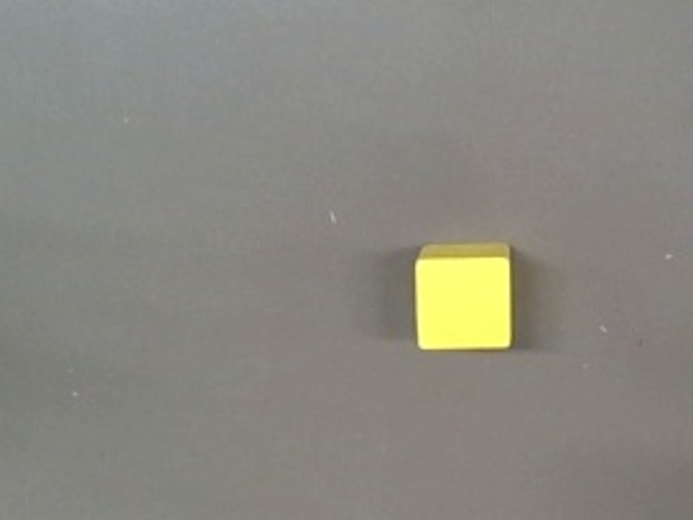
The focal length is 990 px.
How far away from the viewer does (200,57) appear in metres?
0.57

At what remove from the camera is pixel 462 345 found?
52.7cm

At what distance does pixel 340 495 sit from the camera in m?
0.60

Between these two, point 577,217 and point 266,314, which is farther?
point 266,314

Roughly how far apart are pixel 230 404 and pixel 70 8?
244mm

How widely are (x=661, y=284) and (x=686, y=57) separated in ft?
0.41

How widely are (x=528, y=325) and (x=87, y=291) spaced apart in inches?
10.30

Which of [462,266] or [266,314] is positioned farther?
[266,314]

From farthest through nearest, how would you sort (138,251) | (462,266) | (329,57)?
(138,251) → (329,57) → (462,266)

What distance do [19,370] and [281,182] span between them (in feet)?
0.67

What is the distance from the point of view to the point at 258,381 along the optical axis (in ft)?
1.97

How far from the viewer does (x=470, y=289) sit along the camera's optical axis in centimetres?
52.1

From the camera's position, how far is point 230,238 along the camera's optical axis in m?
0.59

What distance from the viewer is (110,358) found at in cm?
61.3

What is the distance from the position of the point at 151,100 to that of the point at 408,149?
0.15 m

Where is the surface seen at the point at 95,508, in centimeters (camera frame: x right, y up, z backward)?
(-15.5, -15.6, -63.5)

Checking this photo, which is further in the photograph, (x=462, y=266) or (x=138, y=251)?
(x=138, y=251)

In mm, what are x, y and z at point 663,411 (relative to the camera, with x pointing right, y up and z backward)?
(185, -89, -557)

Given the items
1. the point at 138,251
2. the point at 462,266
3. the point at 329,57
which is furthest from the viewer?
the point at 138,251

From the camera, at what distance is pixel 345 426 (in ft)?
1.95

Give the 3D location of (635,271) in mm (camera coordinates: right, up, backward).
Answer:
(164, -6, -546)

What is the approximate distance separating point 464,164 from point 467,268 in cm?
6.7

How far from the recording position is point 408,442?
0.59 m
